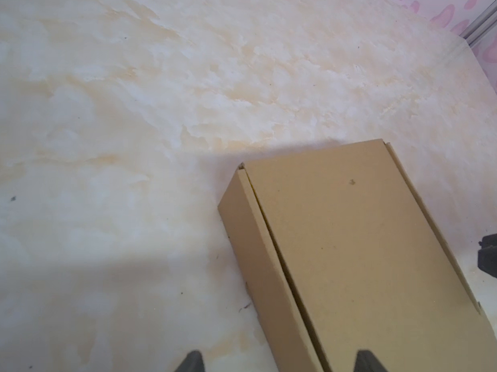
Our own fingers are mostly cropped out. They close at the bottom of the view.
To center on the box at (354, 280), the arm must translate right.
The gripper's remaining advance to be level with the box is 6.8 centimetres.
